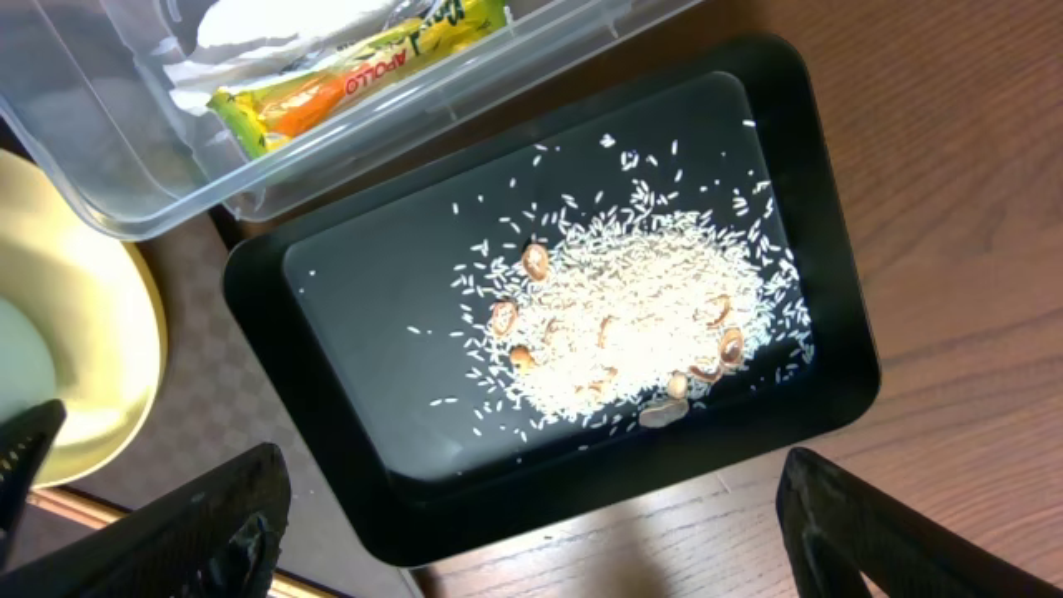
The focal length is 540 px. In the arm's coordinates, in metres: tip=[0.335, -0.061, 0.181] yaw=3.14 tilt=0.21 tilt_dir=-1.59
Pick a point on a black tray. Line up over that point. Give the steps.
Black tray: pixel (440, 489)
Spot straight below the gripper: (527, 284)
Gap right in the picture ≈ -0.050 m
Gap up in the picture ≈ -0.124 m
Picture right, in the arm's axes = (cos(yaw), sin(yaw)) = (cos(3.14), sin(3.14)) = (-1.000, 0.002)
Picture up, in the arm's axes = (-sin(yaw), cos(yaw)) = (-0.002, -1.000)
Move = gap right × picture right + gap up × picture up = -0.050 × (-1.000, 0.002) + (-0.124) × (-0.002, -1.000) = (0.050, 0.124) m
Goal = tip + move = (0.335, -0.061) + (0.050, 0.124) = (0.385, 0.063) m
Length of the move = √(0.050² + 0.124²) = 0.134 m
Lined up before the move (within 0.02 m)? 0.134 ≥ 0.02, so no
